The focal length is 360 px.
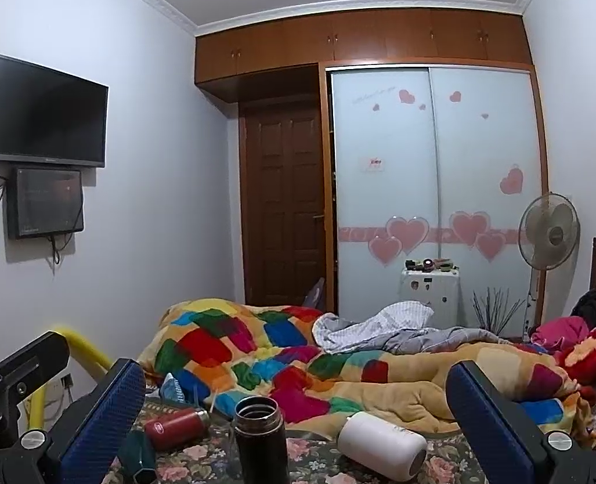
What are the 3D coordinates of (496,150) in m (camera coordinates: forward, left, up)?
(2.145, -1.360, 0.649)

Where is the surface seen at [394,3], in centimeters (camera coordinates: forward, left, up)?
(215.3, -71.0, 176.9)

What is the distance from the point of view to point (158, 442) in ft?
1.81

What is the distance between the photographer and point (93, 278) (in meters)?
1.65

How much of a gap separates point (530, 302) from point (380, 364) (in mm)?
1473

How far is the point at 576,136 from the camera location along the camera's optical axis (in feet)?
5.09

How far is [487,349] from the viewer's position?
32.67 inches

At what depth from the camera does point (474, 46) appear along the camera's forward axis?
2078 millimetres

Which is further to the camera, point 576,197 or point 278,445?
point 576,197

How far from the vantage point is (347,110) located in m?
2.41

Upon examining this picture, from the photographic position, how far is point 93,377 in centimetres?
157.5

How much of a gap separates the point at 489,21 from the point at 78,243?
3.04m

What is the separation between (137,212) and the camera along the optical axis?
80.03 inches

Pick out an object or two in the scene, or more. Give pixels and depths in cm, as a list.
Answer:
- black flask (262, 459): 37.2 cm

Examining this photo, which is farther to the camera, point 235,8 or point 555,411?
point 235,8

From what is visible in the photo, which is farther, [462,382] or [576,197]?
[576,197]

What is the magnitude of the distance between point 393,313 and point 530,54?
7.395 feet

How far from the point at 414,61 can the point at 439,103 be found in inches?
13.59
